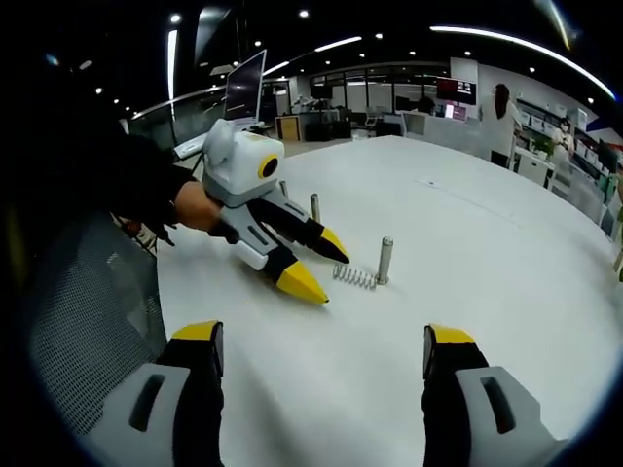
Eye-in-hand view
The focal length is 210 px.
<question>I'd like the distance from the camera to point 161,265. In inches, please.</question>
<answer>Roughly 11.0 inches.</answer>
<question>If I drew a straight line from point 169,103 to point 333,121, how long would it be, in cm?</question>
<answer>Close to 470.8 centimetres.</answer>
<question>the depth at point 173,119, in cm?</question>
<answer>Its depth is about 397.8 centimetres.</answer>
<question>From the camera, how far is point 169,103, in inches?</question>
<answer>Point 169,103 sits about 145.1 inches away.</answer>
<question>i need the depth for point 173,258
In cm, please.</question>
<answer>Close to 29.2 centimetres.</answer>
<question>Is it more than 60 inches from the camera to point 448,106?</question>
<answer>yes</answer>
